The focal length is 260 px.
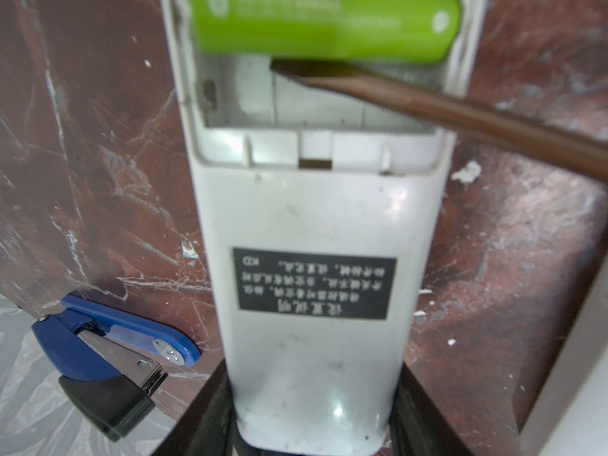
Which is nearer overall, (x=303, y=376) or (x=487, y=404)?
(x=303, y=376)

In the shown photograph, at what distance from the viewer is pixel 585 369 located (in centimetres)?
6.6

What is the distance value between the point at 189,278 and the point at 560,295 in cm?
15.8

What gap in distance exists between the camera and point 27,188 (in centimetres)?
16.5

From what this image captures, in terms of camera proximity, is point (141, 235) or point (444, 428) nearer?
point (444, 428)

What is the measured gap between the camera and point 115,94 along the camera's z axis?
0.097 metres

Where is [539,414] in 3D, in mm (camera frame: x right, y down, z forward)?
(87, 64, 90)

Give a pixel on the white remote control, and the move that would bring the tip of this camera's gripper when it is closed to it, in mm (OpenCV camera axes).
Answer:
[307, 237], offset (-3, -49, -38)

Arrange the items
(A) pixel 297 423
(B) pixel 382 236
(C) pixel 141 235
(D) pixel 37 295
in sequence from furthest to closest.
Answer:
(D) pixel 37 295
(C) pixel 141 235
(A) pixel 297 423
(B) pixel 382 236

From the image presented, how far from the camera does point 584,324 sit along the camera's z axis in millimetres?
66

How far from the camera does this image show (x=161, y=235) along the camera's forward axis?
0.135 m

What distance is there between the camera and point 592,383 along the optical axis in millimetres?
64

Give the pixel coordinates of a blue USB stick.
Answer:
(118, 339)

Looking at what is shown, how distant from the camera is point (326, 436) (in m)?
0.083

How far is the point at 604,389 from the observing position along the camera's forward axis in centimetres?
6.3

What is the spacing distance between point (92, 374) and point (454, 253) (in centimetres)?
22.9

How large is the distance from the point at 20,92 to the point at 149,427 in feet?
1.617

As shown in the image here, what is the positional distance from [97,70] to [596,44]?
0.453ft

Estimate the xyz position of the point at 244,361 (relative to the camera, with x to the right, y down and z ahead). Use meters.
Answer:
(-0.017, 0.035, 0.073)
